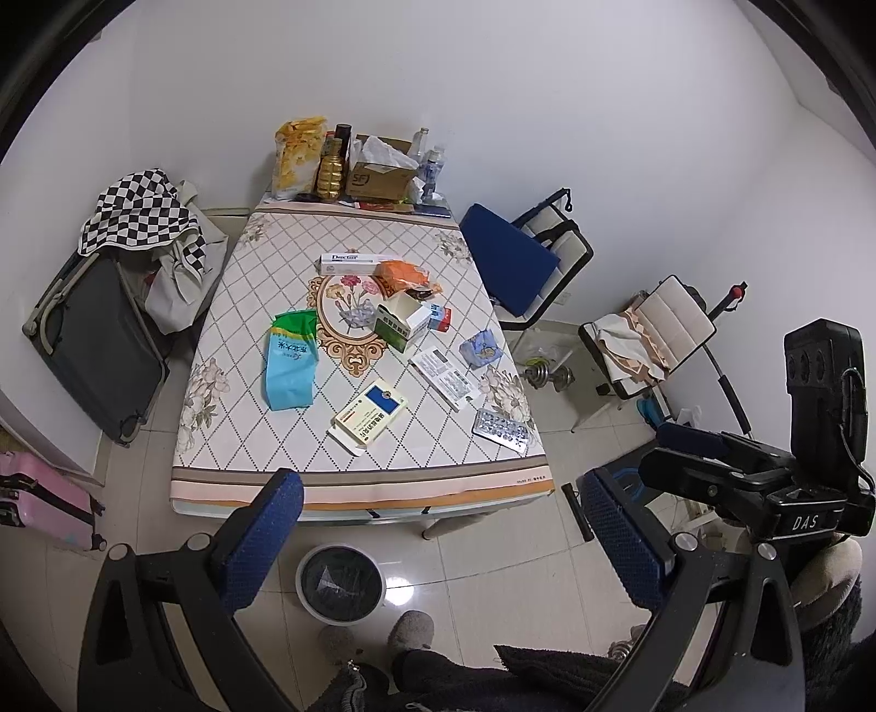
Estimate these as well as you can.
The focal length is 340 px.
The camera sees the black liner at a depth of 37 inches.
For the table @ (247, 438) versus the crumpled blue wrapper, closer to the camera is the table.
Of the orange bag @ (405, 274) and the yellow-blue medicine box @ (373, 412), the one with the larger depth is the orange bag.
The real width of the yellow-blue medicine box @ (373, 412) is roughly 3 inches.
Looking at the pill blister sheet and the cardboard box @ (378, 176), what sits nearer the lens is the pill blister sheet.
